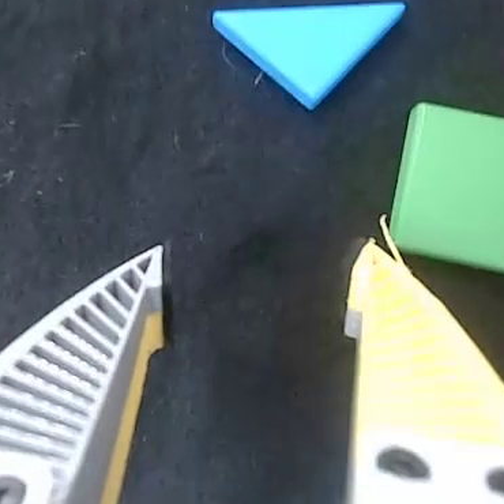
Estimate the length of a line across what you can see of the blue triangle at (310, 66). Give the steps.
True size ≈ 2.7 cm
Opposite edges: (308, 5), (313, 109)
Size in pixels = √((313 − 308)² + (109 − 5)²) = 104 px
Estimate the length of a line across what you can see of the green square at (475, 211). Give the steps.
True size ≈ 3.5 cm
Opposite edges: (465, 265), (495, 116)
Size in pixels = √((495 − 465)² + (265 − 116)²) = 152 px
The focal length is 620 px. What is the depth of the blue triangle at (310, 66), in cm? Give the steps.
Depth = focal length × true size / size in pixels = 620 × 2.7 / 104 = 16.1 cm
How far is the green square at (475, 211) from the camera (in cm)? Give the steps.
Depth = focal length × true size / size in pixels = 620 × 3.5 / 152 = 14.3 cm
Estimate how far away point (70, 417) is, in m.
0.087
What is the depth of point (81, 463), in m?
0.079
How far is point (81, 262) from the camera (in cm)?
15.6
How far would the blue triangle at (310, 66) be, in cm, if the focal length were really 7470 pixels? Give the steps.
Depth = focal length × true size / size in pixels = 7470 × 2.7 / 104 = 193.9 cm
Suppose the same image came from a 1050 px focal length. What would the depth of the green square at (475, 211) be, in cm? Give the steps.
Depth = focal length × true size / size in pixels = 1050 × 3.5 / 152 = 24.2 cm
